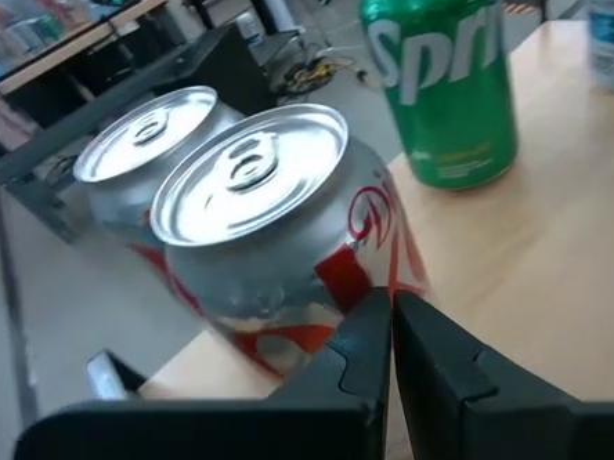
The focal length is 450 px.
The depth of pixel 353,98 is 243 cm.
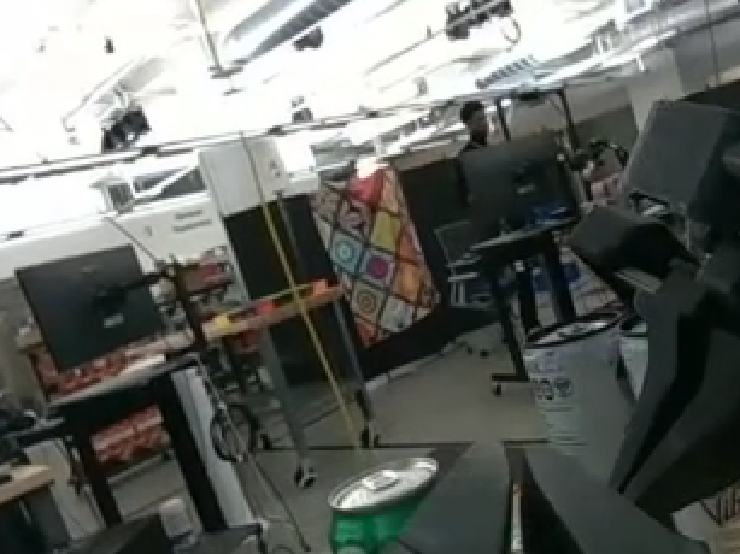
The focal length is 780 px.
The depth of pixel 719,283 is 25 cm.
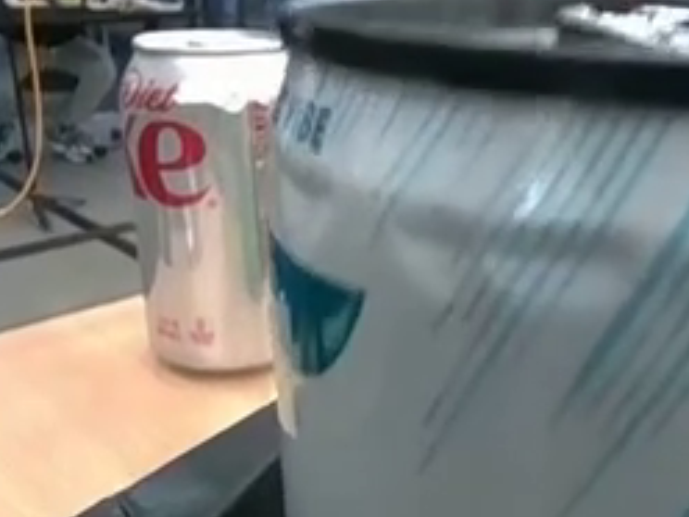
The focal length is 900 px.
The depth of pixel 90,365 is 37 cm.
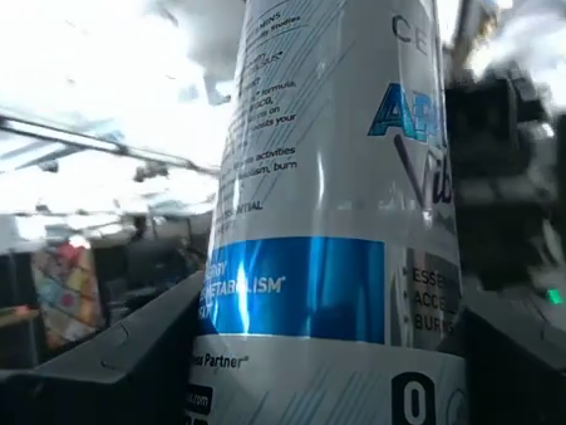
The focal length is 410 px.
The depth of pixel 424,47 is 9 cm.
